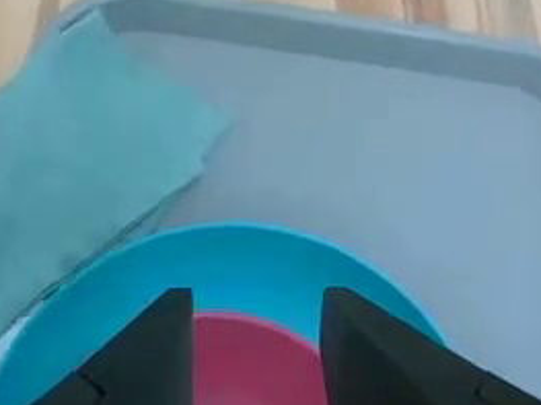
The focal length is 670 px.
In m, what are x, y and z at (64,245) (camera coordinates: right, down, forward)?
(-0.111, 0.023, 0.350)

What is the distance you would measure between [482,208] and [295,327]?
0.445 ft

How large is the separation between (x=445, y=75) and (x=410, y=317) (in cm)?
16.2

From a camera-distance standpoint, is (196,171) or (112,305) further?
(196,171)

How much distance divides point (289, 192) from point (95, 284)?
0.412 ft

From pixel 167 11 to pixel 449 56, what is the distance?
0.580 ft

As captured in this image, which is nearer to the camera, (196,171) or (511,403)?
(511,403)

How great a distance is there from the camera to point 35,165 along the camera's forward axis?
0.367 m

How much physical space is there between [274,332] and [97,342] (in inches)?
4.01

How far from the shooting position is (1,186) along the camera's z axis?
36.1cm

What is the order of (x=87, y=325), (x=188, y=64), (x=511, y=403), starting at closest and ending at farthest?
(x=511, y=403) < (x=87, y=325) < (x=188, y=64)

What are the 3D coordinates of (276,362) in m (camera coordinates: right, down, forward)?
(0.002, 0.072, 0.304)

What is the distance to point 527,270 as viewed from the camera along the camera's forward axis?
40.3 cm

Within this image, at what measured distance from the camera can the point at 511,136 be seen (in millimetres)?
427

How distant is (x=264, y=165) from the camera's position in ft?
1.299

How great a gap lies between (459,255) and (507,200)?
47mm

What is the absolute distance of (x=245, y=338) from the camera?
0.977ft

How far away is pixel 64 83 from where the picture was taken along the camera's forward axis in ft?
1.264

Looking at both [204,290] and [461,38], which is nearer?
[204,290]

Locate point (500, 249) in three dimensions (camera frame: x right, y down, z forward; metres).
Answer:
(0.131, 0.027, 0.403)

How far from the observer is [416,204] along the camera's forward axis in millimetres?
403

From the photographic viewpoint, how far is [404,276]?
389mm

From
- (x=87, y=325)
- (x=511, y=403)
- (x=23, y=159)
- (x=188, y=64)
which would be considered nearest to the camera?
(x=511, y=403)
